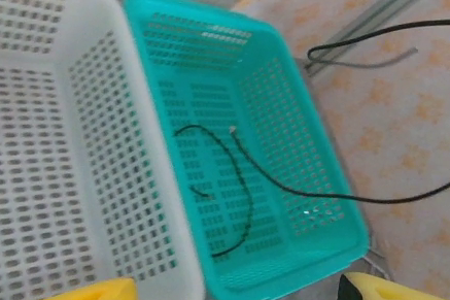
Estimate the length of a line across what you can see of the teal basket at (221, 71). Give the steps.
Real size ≈ 35.5 cm
Edges: (212, 7), (296, 290)
Size in pixels = √((296 − 212)² + (290 − 7)²) = 295 px
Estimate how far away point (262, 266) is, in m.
0.480
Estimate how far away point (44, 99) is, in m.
0.433
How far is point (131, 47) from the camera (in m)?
0.404
